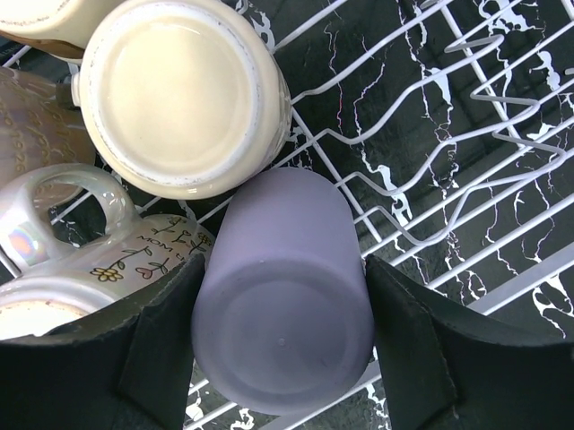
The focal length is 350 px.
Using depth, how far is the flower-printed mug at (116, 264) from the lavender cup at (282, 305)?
roughly 0.082 metres
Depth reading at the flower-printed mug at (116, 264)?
Somewhere near 0.145 metres.
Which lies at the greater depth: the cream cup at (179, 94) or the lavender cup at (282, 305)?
The cream cup is further away.
